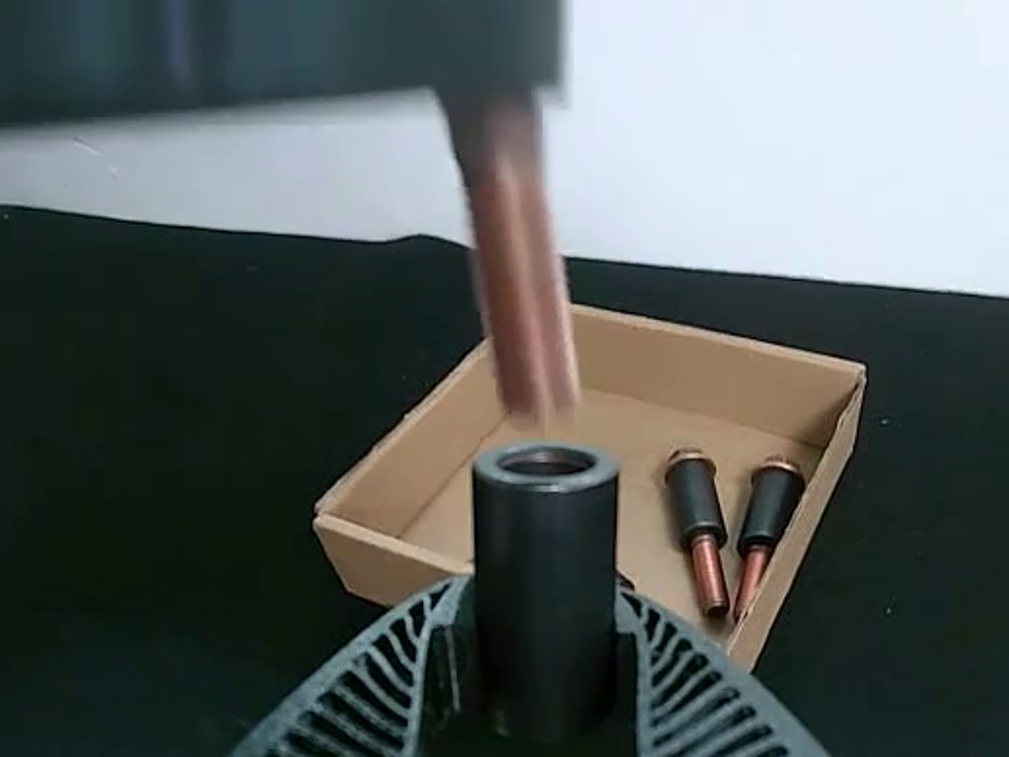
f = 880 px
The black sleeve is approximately 1.9 cm in width.
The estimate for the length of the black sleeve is 4.2 cm.
